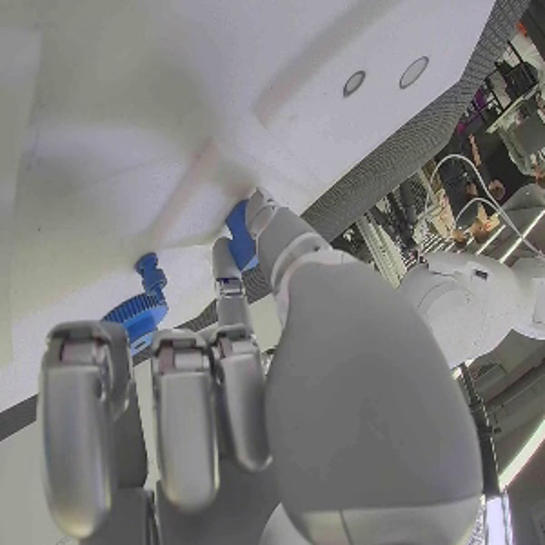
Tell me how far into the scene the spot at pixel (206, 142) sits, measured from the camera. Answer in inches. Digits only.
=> 3.6
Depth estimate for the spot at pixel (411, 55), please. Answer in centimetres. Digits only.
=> 9.9
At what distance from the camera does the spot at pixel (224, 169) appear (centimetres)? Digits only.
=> 11.3
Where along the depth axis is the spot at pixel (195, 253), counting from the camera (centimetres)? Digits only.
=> 17.2
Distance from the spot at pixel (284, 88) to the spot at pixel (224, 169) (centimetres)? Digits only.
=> 4.1
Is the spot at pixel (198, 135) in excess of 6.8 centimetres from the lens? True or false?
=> true
